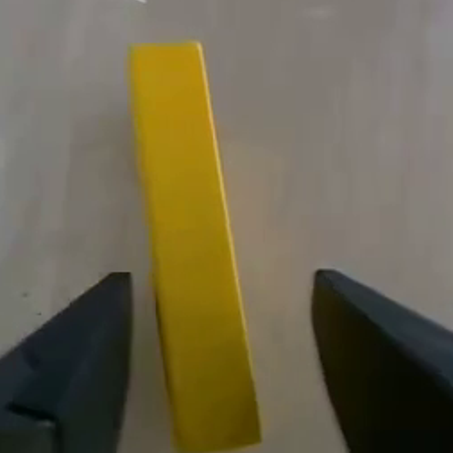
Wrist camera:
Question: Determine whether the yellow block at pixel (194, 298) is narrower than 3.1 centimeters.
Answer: yep

